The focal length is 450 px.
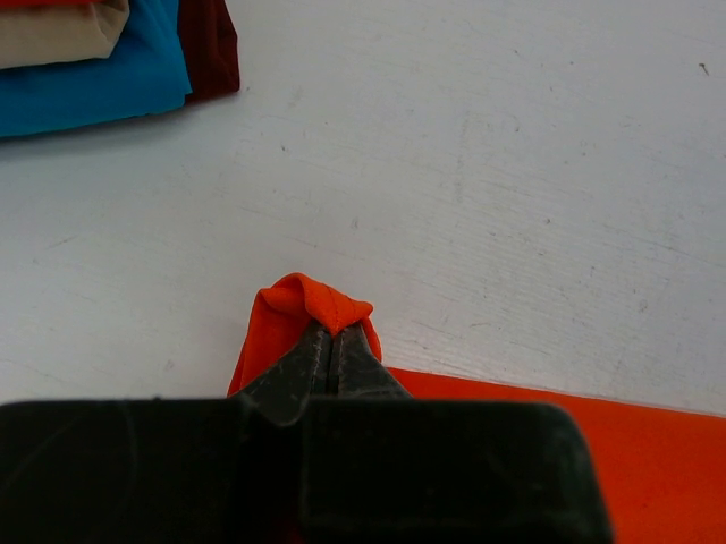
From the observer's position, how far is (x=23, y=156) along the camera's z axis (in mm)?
263

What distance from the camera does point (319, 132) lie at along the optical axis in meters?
0.272

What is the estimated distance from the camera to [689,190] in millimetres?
266

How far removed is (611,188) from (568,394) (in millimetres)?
128

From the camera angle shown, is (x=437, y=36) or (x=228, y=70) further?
(x=437, y=36)

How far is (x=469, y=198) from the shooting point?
0.261 m

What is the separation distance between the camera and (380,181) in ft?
0.864

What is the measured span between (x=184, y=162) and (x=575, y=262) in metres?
0.235

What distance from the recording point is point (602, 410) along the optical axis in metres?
0.224

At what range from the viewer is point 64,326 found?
23.4cm

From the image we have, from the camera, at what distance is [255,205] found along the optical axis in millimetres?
257

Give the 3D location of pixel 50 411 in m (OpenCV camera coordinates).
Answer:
(-0.024, 0.011, 0.035)

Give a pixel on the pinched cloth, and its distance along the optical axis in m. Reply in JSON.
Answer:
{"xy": [306, 300], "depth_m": 0.140}

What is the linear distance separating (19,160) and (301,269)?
18.3 centimetres

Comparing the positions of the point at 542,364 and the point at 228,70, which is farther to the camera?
the point at 228,70

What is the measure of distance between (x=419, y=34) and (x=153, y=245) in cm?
21.8

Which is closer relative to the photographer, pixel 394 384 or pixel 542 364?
pixel 394 384

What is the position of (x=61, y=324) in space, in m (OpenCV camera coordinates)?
(-0.156, 0.026, 0.234)
